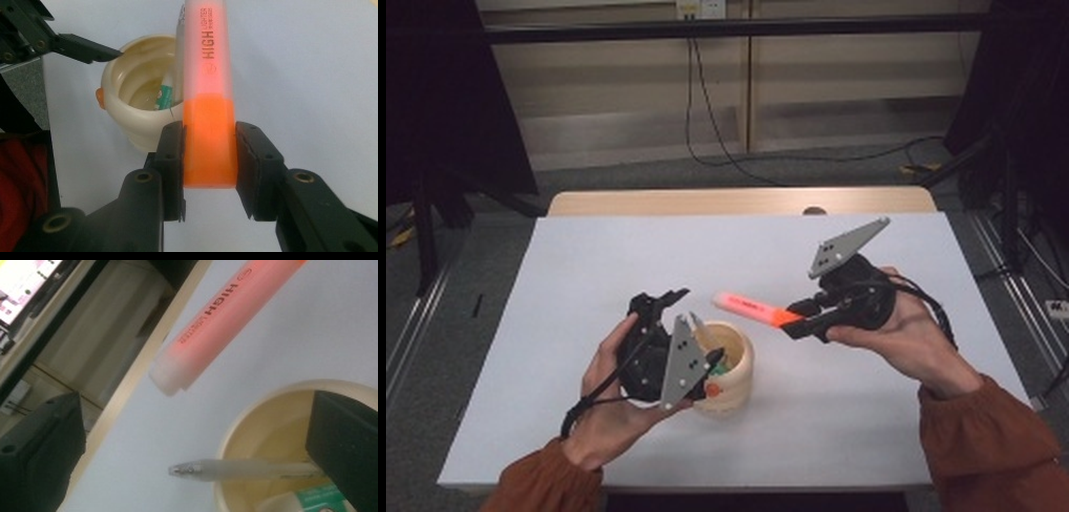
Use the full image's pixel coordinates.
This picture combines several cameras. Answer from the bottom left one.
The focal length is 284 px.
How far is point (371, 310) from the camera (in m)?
0.263
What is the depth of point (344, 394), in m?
0.123
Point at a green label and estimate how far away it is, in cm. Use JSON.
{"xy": [311, 511], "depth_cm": 15.5}
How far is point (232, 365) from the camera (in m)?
0.350
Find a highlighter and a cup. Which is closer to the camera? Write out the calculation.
Highlighter: pixel (225, 310), depth ≈ 12.5 cm
Cup: pixel (284, 390), depth ≈ 15.6 cm
Depths: 12.5 < 15.6
Closer: highlighter
